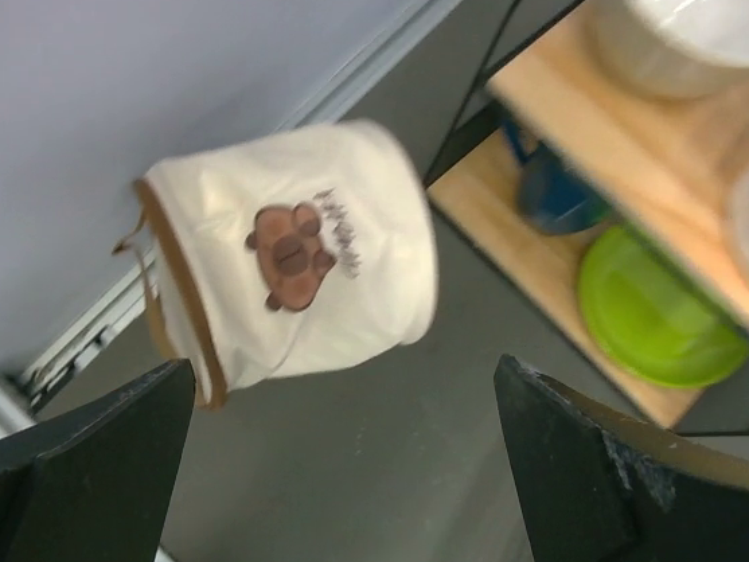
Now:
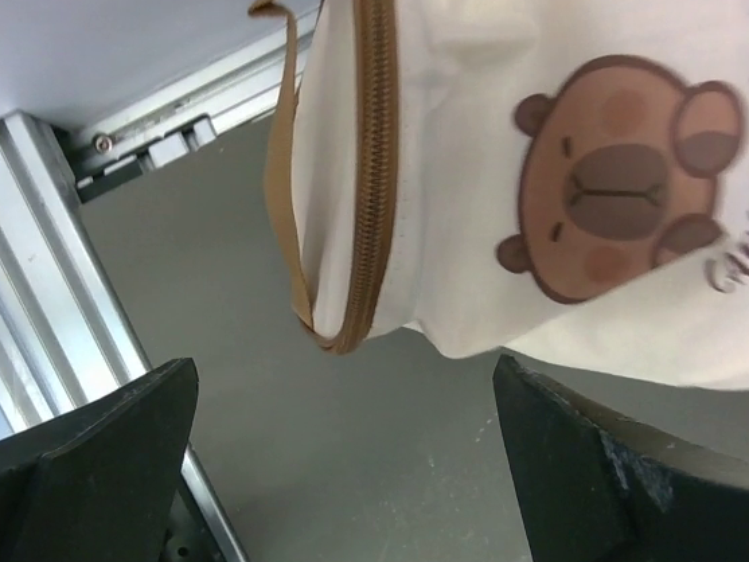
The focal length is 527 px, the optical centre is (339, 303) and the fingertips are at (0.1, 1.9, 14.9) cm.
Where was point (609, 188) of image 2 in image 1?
[286, 255]
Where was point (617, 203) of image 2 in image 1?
[292, 259]
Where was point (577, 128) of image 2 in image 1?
[266, 239]
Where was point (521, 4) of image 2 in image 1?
[227, 202]
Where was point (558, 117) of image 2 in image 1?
[259, 238]
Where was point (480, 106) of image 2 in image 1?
[229, 250]
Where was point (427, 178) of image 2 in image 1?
[219, 294]
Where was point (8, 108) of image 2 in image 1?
out of view
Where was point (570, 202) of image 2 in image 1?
[278, 267]
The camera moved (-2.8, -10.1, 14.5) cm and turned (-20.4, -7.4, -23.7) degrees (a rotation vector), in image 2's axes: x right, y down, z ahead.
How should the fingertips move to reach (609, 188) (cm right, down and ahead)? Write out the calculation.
Same point in image 1: (286, 255)
Lens distortion: small
Without the rotation = (286, 255) rotated by (20.4, 7.4, 23.7) degrees = (419, 51)
Parallax in x = 419 - 609 = -190 px
Pixels from centre = 419 - 339 = 80 px
Depth = (focal length * move right - pixels from centre * move ahead) / parallax = (527 * (-2.8) - 80 * 14.5) / (-190) = (-1475.6 - 1160) / (-190) = -2635.6 / (-190) = 13.9 cm
Right of the camera = (x - centre x) * depth / focal length = (609 - 339) * 13.9 / 527 = 7.1 cm
Down from the camera = (y - centre y) * depth / focal length = (188 - 303) * 13.9 / 527 = -3.0 cm
Offset = (right, down, depth) - fingertips = (7.1, -3.0, 13.9) - (0.1, 1.9, 14.9) = (7.0, -4.9, -1.0) cm
Between the fingers? no
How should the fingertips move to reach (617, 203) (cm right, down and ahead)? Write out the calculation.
Same point in image 1: (292, 259)
Lens distortion: small
Without the rotation = (292, 259) rotated by (20.4, 7.4, 23.7) degrees = (423, 58)
Parallax in x = 423 - 617 = -194 px
Pixels from centre = 423 - 339 = 84 px
Depth = (focal length * move right - pixels from centre * move ahead) / parallax = (527 * (-2.8) - 84 * 14.5) / (-194) = (-1475.6 - 1218) / (-194) = -2693.6 / (-194) = 13.9 cm
Right of the camera = (x - centre x) * depth / focal length = (617 - 339) * 13.9 / 527 = 7.3 cm
Down from the camera = (y - centre y) * depth / focal length = (203 - 303) * 13.9 / 527 = -2.6 cm
Offset = (right, down, depth) - fingertips = (7.3, -2.6, 13.9) - (0.1, 1.9, 14.9) = (7.2, -4.5, -1.0) cm
Between the fingers? no
